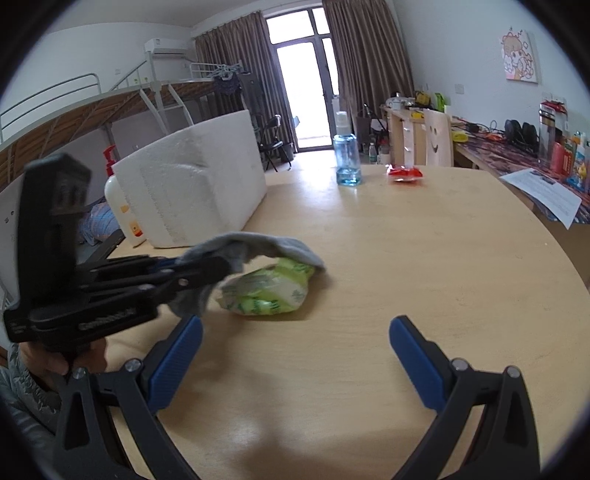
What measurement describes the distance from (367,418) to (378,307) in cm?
9.3

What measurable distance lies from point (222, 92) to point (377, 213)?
9.664ft

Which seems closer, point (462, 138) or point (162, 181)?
point (162, 181)

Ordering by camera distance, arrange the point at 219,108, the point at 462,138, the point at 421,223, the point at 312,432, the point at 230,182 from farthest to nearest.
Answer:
the point at 219,108, the point at 462,138, the point at 230,182, the point at 421,223, the point at 312,432

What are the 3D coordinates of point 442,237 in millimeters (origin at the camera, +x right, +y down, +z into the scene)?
(172, -16, 225)

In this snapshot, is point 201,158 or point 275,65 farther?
point 275,65

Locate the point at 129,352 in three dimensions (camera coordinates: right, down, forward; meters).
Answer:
(-0.172, 0.106, 0.171)

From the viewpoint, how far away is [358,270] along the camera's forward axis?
0.215m

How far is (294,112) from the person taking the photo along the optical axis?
3238 millimetres

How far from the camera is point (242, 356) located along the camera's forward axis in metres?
0.161

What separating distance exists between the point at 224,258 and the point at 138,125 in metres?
3.180

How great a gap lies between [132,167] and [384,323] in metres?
0.347

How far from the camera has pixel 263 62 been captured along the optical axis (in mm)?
2620

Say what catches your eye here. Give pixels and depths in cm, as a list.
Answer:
- sock (258, 247): 18.4 cm
- lotion pump bottle (117, 207): 31.3 cm
- green soft packet (265, 292): 17.4 cm

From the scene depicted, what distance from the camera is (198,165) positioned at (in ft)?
0.744

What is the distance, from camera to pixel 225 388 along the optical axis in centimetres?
13.9

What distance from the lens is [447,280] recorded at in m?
0.178

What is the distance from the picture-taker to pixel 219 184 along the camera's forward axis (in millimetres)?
257
